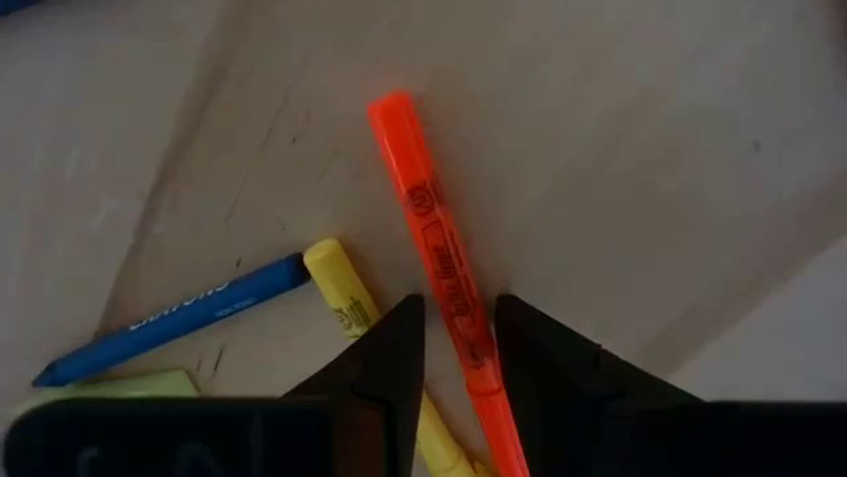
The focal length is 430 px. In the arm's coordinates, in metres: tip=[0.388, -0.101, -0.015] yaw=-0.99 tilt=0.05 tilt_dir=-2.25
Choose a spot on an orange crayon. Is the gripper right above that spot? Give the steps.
Orange crayon: pixel (444, 278)
Where the gripper would land: (466, 317)
Gap right in the picture: about -0.006 m
Gap up in the picture: about 0.016 m
Picture right, in the arm's axes = (cos(yaw), sin(yaw)) = (cos(-0.99), sin(-0.99)) = (0.549, -0.836)
Picture up, in the arm's axes = (-sin(yaw), cos(yaw)) = (0.836, 0.549)
Move = gap right * picture right + gap up * picture up = -0.006 * (0.549, -0.836) + 0.016 * (0.836, 0.549) = (0.010, 0.014) m
Target = tip + move = (0.388, -0.101) + (0.010, 0.014) = (0.398, -0.087) m
Length of the move = sqrt(0.010^2 + 0.014^2) = 0.017 m
Lined up (within 0.02 m)? 0.017 < 0.02, so yes
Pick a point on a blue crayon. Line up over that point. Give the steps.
Blue crayon: pixel (172, 318)
Where the gripper would land: (466, 317)
Gap right in the picture: about -0.070 m
Gap up in the picture: about 0.004 m
Picture right, in the arm's axes = (cos(yaw), sin(yaw)) = (cos(-0.99), sin(-0.99)) = (0.549, -0.836)
Picture up, in the arm's axes = (-sin(yaw), cos(yaw)) = (0.836, 0.549)
Move = gap right * picture right + gap up * picture up = -0.070 * (0.549, -0.836) + 0.004 * (0.836, 0.549) = (-0.035, 0.061) m
Target = tip + move = (0.388, -0.101) + (-0.035, 0.061) = (0.353, -0.040) m
Length of the move = sqrt((-0.035)^2 + 0.061^2) = 0.070 m
Lined up before moving (within 0.02 m)? 0.070 >= 0.02, so no
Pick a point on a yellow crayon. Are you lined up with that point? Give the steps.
Yellow crayon: pixel (347, 294)
Where the gripper would land: (466, 317)
Gap right in the picture: about -0.028 m
Gap up in the picture: about 0.012 m
Picture right, in the arm's axes = (cos(yaw), sin(yaw)) = (cos(-0.99), sin(-0.99)) = (0.549, -0.836)
Picture up, in the arm's axes = (-sin(yaw), cos(yaw)) = (0.836, 0.549)
Move = gap right * picture right + gap up * picture up = -0.028 * (0.549, -0.836) + 0.012 * (0.836, 0.549) = (-0.005, 0.030) m
Target = tip + move = (0.388, -0.101) + (-0.005, 0.030) = (0.383, -0.071) m
Length of the move = sqrt((-0.005)^2 + 0.030^2) = 0.030 m
Lined up (within 0.02 m)? 0.030 >= 0.02, so no
